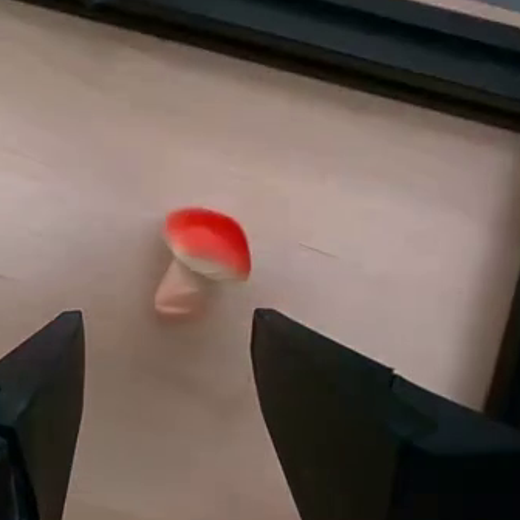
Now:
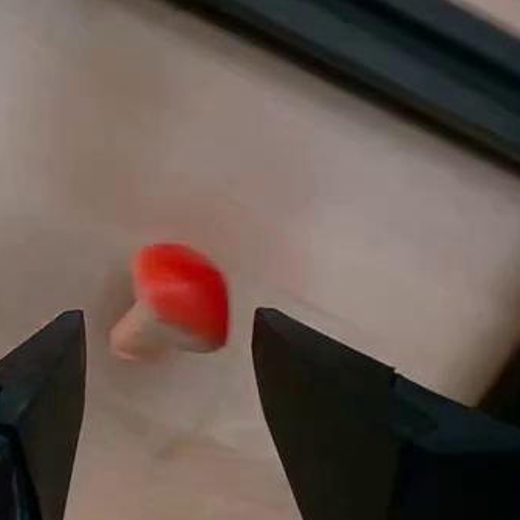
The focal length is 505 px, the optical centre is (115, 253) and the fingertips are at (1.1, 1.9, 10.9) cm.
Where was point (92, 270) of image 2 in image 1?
[134, 240]
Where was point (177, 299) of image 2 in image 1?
[204, 247]
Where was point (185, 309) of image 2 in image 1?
[212, 254]
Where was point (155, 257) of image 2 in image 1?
[184, 214]
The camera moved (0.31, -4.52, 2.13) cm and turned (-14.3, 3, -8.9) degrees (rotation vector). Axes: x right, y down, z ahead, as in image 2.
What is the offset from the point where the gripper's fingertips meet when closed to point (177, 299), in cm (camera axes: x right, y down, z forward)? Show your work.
Match in image 1: (204, 247)
Lens distortion: small
Corrected for the turn = (204, 247) rotated by (14.3, -3, 8.9) degrees = (189, 131)
Shift in y = 131 - 299 = -168 px
Pixels from centre = 131 - 253 = -122 px
Depth = (focal length × move down - pixels from centre × move ahead) / shift = (505 × (-4.52) - (-122) × 2.13) / (-168) = (-2282.6 - (-259.86)) / (-168) = -2022.74 / (-168) = 12.0 cm
Right of the camera = (x - centre x) × depth / focal length = (177 - 115) × 12.0 / 505 = 1.5 cm
Down from the camera = (y - centre y) × depth / focal length = (299 - 253) × 12.0 / 505 = 1.1 cm
From the fingertips = (right, down, depth) - fingertips = (1.5, 1.1, 12.0) - (1.1, 1.9, 10.9) = (0.4, -0.8, 1.1) cm
Would closing now pinch that exact spot? maybe
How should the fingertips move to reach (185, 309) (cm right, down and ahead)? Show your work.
Match in image 1: (212, 254)
Lens distortion: small
Corrected for the turn = (212, 254) rotated by (14.3, -3, 8.9) degrees = (196, 140)
Shift in y = 140 - 309 = -169 px
Pixels from centre = 140 - 253 = -113 px
Depth = (focal length × move down - pixels from centre × move ahead) / shift = (505 × (-4.52) - (-113) × 2.13) / (-169) = (-2282.6 - (-240.69)) / (-169) = -2041.91 / (-169) = 12.1 cm
Right of the camera = (x - centre x) × depth / focal length = (185 - 115) × 12.1 / 505 = 1.7 cm
Down from the camera = (y - centre y) × depth / focal length = (309 - 253) × 12.1 / 505 = 1.3 cm
From the fingertips = (right, down, depth) - fingertips = (1.7, 1.3, 12.1) - (1.1, 1.9, 10.9) = (0.6, -0.6, 1.2) cm
Would closing now pinch that exact spot? maybe
